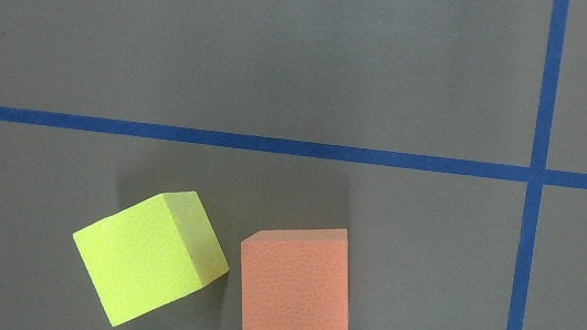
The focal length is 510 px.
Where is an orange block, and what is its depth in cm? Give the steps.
Location: (295, 269)
Edges: (242, 287), (347, 287)
Size in the image = 347 − 242 = 105 px
Actual size ≈ 6.0 cm
Depth = focal length × actual size ÷ size in the image = 510 × 6.0 ÷ 105 = 29.1 cm
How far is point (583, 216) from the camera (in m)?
0.337
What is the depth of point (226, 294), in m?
0.358
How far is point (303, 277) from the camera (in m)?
0.290
